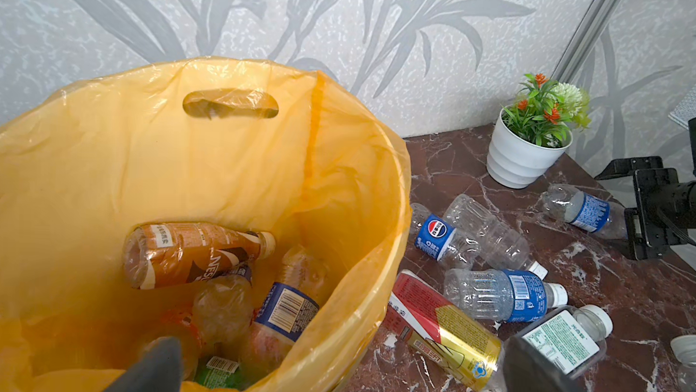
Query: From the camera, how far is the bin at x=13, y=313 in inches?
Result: 7.6 in
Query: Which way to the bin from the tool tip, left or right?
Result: left
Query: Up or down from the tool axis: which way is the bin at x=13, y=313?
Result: down
